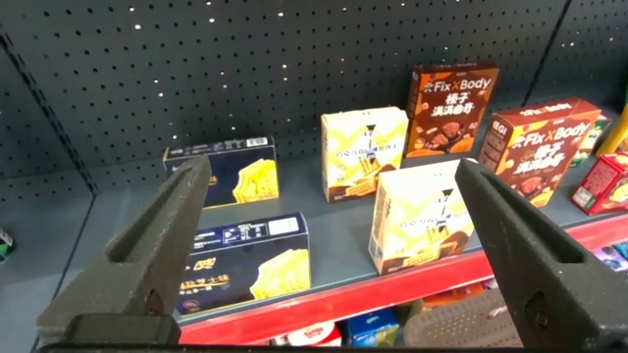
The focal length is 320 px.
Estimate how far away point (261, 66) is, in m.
0.521
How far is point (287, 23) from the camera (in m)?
0.492
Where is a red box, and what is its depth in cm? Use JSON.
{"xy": [601, 194], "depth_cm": 48.8}
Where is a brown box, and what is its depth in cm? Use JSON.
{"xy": [449, 87], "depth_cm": 55.9}
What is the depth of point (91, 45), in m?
0.438
